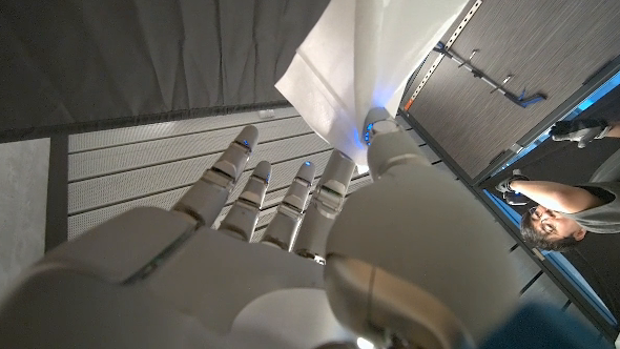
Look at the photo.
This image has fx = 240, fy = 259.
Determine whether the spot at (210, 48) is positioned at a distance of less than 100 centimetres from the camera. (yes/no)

yes

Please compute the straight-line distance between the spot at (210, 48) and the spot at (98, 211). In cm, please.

110.2 centimetres

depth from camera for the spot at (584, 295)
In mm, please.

1626 millimetres

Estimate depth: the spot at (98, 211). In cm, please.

117.1 centimetres

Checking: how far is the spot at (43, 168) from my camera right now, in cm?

116.1 centimetres

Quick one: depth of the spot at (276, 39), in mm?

681 millimetres

